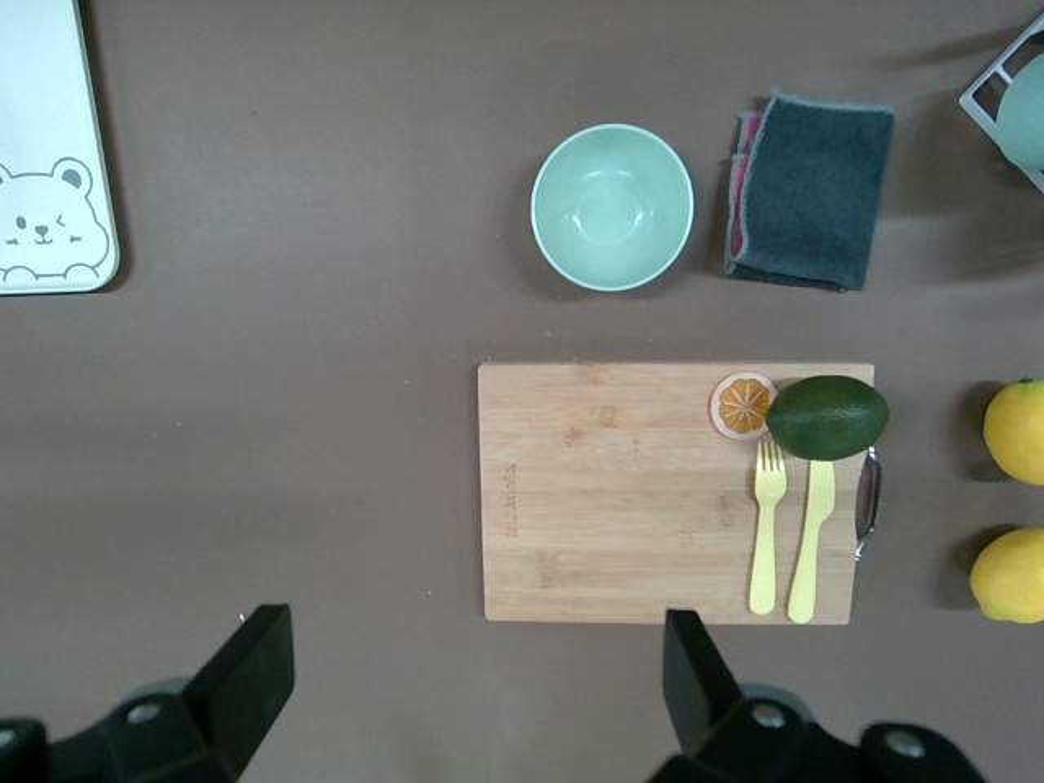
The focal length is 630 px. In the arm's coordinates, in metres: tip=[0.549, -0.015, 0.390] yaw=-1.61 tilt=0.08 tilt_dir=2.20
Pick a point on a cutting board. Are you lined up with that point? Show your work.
Cutting board: pixel (619, 490)
Going straight down, the gripper lands at: (538, 388)
Gap right in the picture ≈ 0.069 m
Gap up in the picture ≈ -0.090 m
Picture right, in the arm's axes = (cos(yaw), sin(yaw)) = (cos(-1.61), sin(-1.61)) = (-0.039, -0.999)
Picture up, in the arm's axes = (-sin(yaw), cos(yaw)) = (0.999, -0.039)
Move = gap right · picture right + gap up · picture up = 0.069 · (-0.039, -0.999) + (-0.090) · (0.999, -0.039) = (-0.093, -0.065) m
Goal = tip + move = (0.549, -0.015) + (-0.093, -0.065) = (0.456, -0.080) m
Length of the move = √((-0.093)² + (-0.065)²) = 0.113 m
Lined up (within 0.02 m)? 0.113 ≥ 0.02, so no
